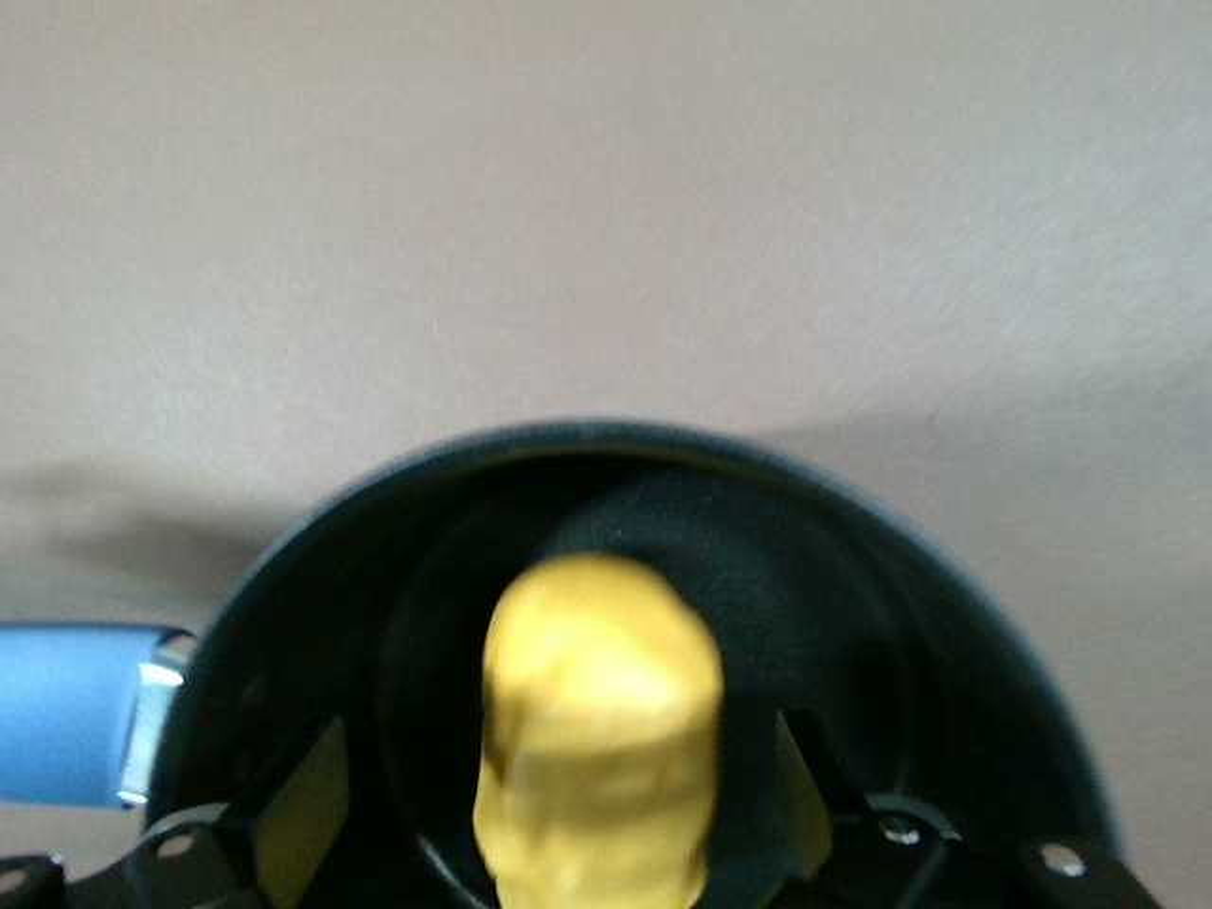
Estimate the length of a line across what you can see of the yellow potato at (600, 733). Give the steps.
Real span ≈ 5.1 cm
Edges: (484, 727), (719, 741)
Span in pixels = √((719 - 484)² + (741 - 727)²) = 235 px
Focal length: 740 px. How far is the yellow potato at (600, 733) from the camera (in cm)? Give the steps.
Distance = focal length · real span / span in pixels = 740 · 5.1 / 235 = 16.1 cm
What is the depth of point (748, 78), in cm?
19.2
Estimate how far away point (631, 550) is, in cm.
20.0
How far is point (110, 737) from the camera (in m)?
0.139
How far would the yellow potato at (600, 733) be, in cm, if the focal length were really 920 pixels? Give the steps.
Distance = focal length · real span / span in pixels = 920 · 5.1 / 235 = 20.0 cm
